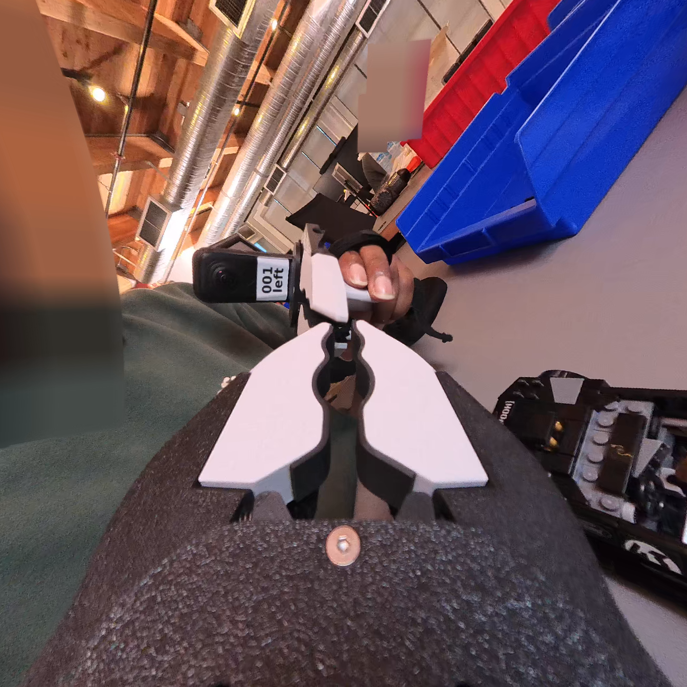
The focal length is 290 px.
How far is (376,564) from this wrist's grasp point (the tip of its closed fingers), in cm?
10.7

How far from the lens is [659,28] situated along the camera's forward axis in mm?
232

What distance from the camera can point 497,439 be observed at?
7.3 cm

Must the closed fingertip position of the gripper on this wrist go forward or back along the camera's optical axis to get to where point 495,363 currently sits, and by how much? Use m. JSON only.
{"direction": "forward", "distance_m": 0.084}

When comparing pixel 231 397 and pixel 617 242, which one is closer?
pixel 231 397

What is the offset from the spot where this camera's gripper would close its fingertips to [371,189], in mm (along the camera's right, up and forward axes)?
(280, 1523, 2728)

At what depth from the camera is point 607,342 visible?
169 mm

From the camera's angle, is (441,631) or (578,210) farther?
(578,210)

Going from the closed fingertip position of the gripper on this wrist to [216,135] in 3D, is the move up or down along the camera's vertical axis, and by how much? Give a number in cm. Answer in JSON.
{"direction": "up", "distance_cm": 243.8}

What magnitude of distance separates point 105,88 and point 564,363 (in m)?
4.260

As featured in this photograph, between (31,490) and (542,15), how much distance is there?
0.979 metres

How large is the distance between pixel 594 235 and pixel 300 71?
623.8 centimetres

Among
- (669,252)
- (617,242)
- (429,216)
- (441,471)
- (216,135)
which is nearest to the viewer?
(441,471)

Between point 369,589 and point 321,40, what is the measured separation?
6507 millimetres

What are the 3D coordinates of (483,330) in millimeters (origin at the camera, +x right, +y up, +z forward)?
(129, 12, 266)

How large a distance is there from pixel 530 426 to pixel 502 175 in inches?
17.28

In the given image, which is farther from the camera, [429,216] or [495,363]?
[429,216]

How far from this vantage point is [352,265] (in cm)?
20.0

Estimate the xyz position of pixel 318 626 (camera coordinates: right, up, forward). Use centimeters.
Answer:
(-0.4, -4.0, 4.1)

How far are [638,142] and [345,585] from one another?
38.9 cm

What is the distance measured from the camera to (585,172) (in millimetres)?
235

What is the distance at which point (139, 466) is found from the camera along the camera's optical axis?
0.203 m

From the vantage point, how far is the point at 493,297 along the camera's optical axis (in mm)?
286

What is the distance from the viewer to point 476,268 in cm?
35.3

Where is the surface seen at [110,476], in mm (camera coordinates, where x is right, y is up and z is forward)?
(-156, -89, 193)

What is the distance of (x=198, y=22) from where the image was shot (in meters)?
3.188

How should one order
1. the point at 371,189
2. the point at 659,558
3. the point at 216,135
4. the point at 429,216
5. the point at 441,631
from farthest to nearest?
the point at 216,135, the point at 371,189, the point at 429,216, the point at 659,558, the point at 441,631
